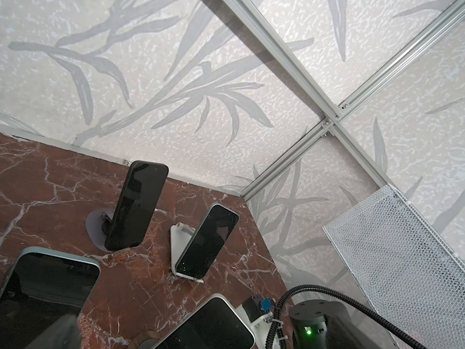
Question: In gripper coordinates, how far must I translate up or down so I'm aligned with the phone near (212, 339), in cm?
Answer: Down 19.1 cm.

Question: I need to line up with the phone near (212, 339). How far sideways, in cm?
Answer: Right 1.4 cm.

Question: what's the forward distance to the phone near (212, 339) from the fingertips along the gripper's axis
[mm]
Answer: 125 mm.

